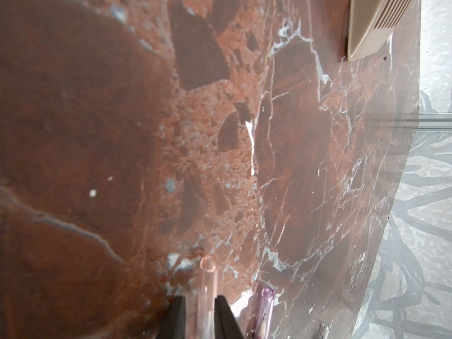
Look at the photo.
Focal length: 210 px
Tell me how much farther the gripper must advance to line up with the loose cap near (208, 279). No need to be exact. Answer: 0.01 metres in the pointing direction.
